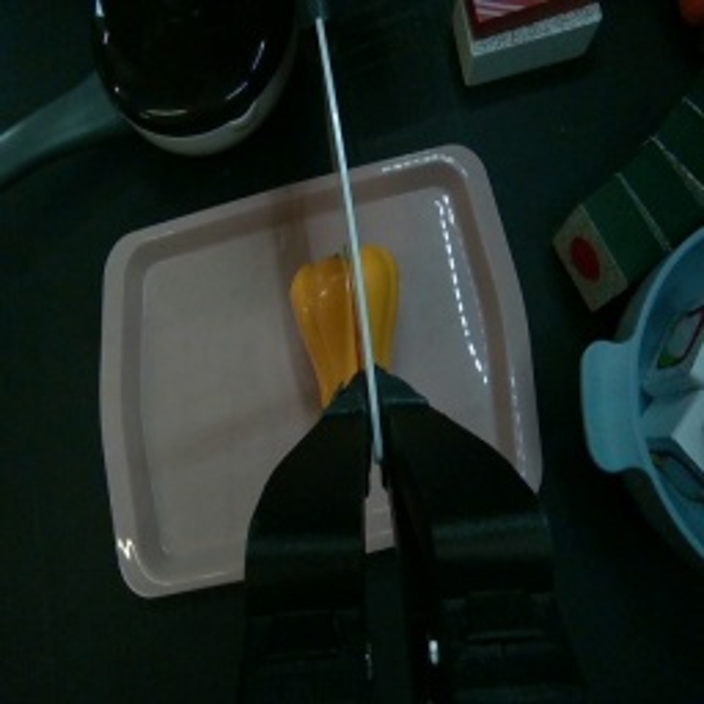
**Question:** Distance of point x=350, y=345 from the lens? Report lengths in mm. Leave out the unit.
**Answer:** 207

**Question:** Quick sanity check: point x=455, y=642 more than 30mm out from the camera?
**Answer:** yes

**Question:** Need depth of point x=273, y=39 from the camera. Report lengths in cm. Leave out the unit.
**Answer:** 24.8

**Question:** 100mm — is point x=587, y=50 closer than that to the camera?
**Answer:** no

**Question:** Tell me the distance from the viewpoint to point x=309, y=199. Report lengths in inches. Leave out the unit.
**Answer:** 10.5

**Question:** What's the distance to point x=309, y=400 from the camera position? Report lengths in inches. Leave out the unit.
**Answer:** 9.7

